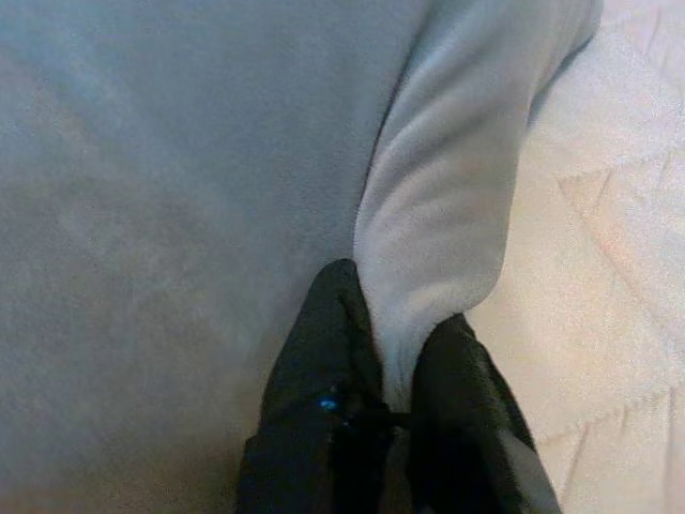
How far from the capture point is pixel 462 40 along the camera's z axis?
3.76 inches

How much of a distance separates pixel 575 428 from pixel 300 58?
13.6cm

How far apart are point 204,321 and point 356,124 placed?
0.171ft

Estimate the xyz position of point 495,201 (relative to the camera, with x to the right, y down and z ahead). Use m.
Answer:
(0.032, -0.011, 0.089)

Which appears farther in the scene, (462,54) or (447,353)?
(462,54)

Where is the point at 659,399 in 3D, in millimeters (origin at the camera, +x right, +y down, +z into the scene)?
(105, 46, 144)

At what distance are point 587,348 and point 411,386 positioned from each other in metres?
0.119

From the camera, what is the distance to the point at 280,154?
97 millimetres

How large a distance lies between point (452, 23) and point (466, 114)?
2.1 centimetres

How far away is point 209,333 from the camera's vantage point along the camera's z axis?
0.085m

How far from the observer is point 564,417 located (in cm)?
14.3

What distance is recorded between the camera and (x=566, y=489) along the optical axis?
132 mm

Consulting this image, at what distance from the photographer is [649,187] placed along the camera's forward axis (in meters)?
0.192

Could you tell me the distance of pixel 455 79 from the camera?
9.4cm

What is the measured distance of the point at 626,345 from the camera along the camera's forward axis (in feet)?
0.507

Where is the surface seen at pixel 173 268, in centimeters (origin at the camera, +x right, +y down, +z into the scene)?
(-3.2, 0.2, 8.8)

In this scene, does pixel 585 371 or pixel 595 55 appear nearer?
pixel 585 371

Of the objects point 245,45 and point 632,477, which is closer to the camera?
point 245,45

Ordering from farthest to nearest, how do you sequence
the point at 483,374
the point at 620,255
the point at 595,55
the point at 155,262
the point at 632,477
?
the point at 595,55 > the point at 620,255 > the point at 632,477 > the point at 155,262 > the point at 483,374

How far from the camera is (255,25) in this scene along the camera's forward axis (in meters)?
0.095

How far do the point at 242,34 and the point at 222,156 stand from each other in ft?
0.086

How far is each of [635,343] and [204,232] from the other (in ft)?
0.492

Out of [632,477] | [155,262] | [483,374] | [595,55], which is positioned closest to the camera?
[483,374]
